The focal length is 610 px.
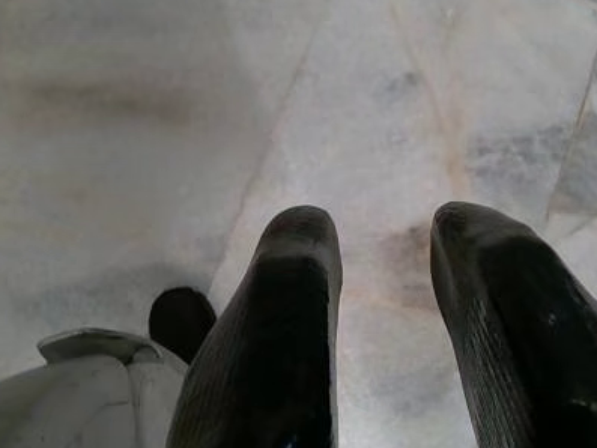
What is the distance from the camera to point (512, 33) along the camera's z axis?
69.5cm

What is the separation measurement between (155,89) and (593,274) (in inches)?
21.11

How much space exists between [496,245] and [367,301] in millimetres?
601

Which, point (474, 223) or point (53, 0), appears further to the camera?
point (53, 0)

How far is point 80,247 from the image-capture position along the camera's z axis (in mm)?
657

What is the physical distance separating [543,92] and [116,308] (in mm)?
539

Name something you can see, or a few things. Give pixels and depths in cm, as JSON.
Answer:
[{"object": "tiled floor", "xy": [471, 9], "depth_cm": 69.4}]

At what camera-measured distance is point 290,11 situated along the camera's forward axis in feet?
2.24

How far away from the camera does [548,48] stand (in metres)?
0.70

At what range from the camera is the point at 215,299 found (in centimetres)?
66.2

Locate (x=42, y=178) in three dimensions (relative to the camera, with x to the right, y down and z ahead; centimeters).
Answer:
(-27.3, -5.0, 66.0)

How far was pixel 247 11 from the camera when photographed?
0.68 metres

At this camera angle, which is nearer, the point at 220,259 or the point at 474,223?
the point at 474,223

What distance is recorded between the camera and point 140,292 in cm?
65.7

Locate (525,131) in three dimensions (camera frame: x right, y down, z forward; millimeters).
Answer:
(264, -107, 689)

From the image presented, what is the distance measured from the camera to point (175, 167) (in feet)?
2.19

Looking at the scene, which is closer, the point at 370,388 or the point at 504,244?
the point at 504,244

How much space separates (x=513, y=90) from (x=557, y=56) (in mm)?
71
